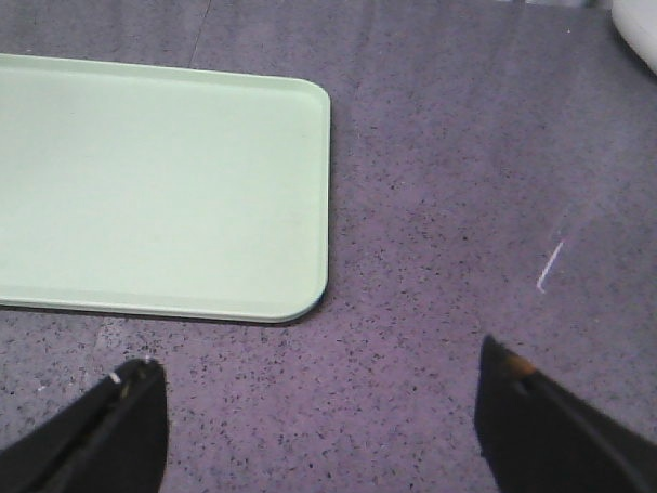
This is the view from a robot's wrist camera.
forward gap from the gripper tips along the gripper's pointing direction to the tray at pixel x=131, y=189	28.1 cm
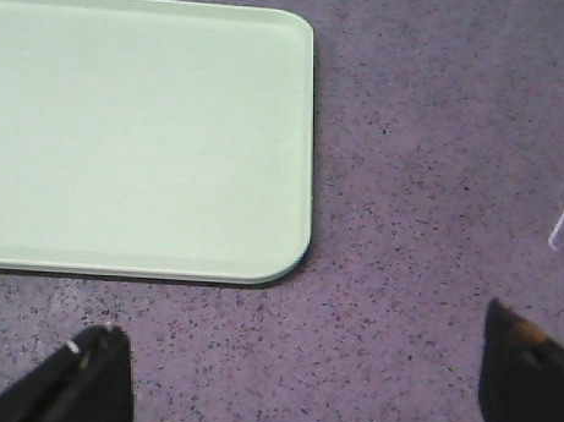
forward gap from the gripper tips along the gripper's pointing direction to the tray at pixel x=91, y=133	28.2 cm
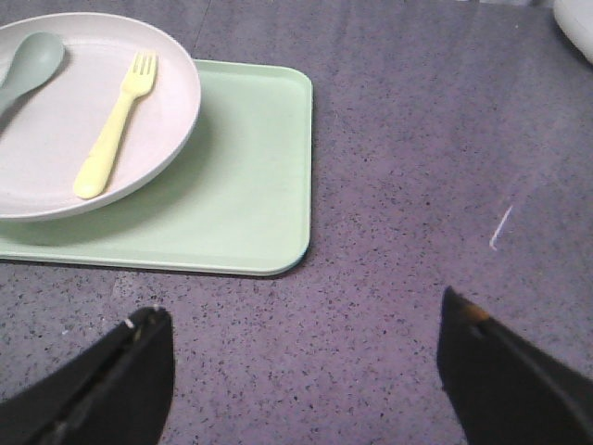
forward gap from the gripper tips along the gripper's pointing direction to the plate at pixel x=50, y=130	30.7 cm
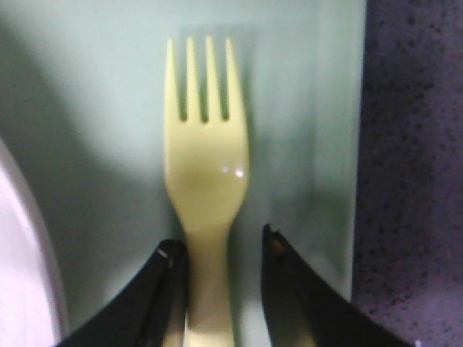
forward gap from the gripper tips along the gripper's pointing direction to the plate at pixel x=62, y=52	2.1 cm
